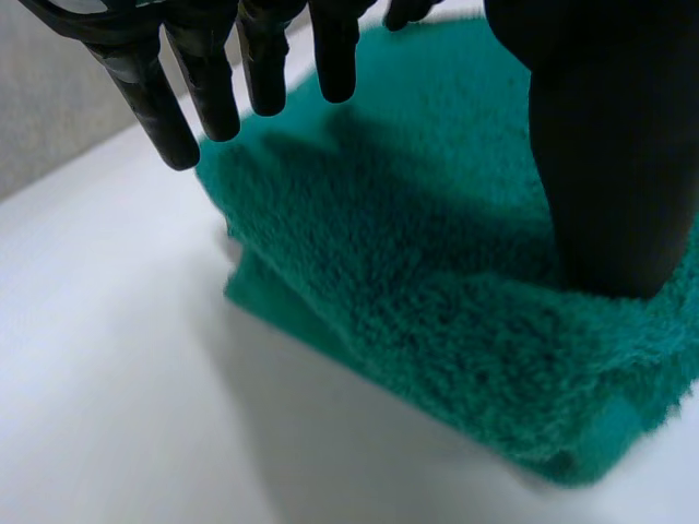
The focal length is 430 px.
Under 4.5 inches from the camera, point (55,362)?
no
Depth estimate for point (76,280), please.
11.4 inches or so.
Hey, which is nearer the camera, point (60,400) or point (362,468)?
It looks like point (362,468) is nearer.
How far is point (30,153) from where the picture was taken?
Approximately 20.8 inches.
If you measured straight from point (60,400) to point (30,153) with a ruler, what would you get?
It's about 18.2 inches.
